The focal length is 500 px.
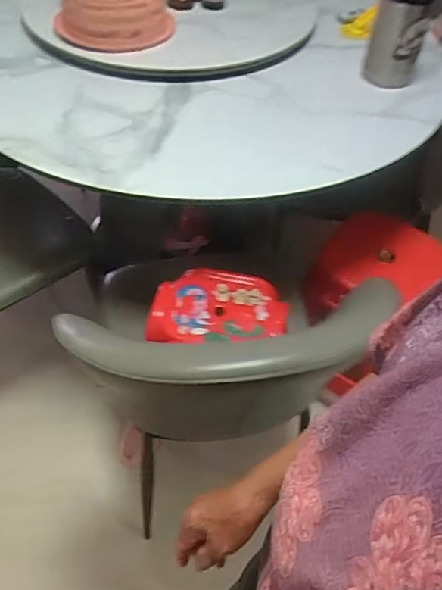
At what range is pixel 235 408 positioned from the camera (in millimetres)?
697

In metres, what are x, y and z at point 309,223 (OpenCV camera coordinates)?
(0.244, -0.194, 1.366)

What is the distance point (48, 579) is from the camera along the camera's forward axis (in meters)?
1.132

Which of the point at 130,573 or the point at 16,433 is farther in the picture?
the point at 16,433

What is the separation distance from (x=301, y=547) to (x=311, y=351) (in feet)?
1.111

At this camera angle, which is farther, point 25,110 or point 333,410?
point 25,110

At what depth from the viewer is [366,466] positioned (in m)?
0.245

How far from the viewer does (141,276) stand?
1213 millimetres

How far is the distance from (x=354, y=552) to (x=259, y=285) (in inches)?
29.98

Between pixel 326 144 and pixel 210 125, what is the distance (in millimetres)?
272

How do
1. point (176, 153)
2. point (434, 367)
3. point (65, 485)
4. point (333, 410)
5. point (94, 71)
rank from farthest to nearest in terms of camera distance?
point (65, 485) → point (94, 71) → point (176, 153) → point (333, 410) → point (434, 367)

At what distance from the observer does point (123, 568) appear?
115.6 cm

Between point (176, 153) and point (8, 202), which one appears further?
point (8, 202)

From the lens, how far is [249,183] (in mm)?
1079

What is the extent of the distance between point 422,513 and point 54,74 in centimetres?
115.5

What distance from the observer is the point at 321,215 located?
4.443 ft

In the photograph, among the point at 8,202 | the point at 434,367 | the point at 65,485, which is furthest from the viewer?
the point at 8,202

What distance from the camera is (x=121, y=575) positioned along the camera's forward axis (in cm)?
114.7

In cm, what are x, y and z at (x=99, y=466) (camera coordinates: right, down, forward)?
(-31.3, 44.2, 127.2)

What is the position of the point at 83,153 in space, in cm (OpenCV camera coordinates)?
(-25.2, -25.9, 93.0)

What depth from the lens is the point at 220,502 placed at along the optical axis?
48.9cm

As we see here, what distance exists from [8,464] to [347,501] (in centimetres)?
122.7

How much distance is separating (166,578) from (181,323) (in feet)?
2.179
